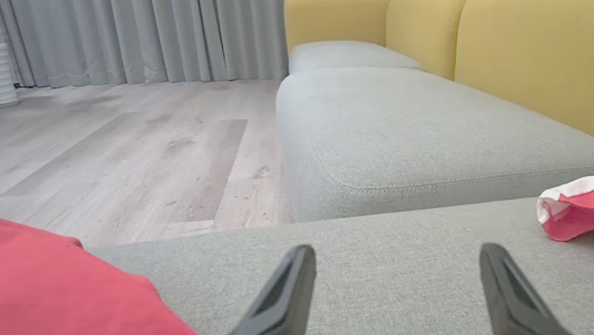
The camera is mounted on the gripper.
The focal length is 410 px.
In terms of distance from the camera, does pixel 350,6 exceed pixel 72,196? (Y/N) Y.
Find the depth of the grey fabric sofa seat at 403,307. Roughly 0.24 meters from the viewpoint.
